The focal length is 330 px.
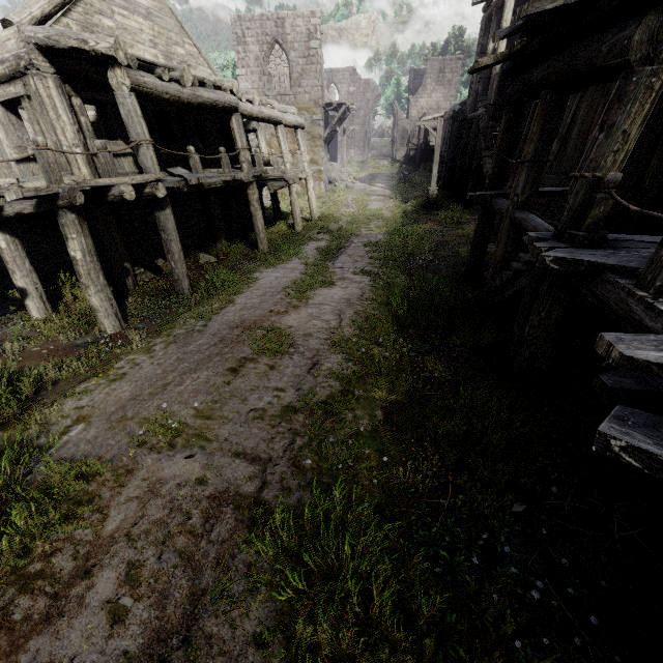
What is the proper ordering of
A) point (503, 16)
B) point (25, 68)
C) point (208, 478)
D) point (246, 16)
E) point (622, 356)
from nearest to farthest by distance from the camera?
point (622, 356)
point (208, 478)
point (25, 68)
point (503, 16)
point (246, 16)

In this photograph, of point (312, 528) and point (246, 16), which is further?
point (246, 16)

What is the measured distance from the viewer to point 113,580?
2664 millimetres

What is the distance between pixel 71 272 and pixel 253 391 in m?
8.61

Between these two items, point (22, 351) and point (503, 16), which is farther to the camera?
point (503, 16)

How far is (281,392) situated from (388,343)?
2376 millimetres

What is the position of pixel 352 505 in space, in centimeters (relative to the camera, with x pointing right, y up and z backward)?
(21, -171, -328)

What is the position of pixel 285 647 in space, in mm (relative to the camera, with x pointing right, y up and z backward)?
(-319, -2193, -2297)

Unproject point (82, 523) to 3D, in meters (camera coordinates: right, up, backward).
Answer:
(-2.28, -1.76, -3.04)

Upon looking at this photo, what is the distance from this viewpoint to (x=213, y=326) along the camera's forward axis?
6.76 meters

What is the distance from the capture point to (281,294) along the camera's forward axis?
26.8 feet

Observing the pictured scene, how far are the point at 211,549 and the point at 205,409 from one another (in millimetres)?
1967

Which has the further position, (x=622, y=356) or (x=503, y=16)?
(x=503, y=16)

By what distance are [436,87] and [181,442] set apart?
52.5 m

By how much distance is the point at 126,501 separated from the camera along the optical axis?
3.29 meters

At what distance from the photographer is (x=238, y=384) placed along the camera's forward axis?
4.99 m

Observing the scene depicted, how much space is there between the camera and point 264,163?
18.1m

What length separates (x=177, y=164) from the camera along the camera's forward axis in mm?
11508

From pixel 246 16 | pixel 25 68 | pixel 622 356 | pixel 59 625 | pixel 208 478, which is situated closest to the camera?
pixel 622 356

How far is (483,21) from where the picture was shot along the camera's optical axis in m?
20.8

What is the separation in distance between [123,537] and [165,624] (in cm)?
93

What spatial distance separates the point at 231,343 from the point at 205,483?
306cm

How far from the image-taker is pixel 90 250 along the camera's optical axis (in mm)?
6391
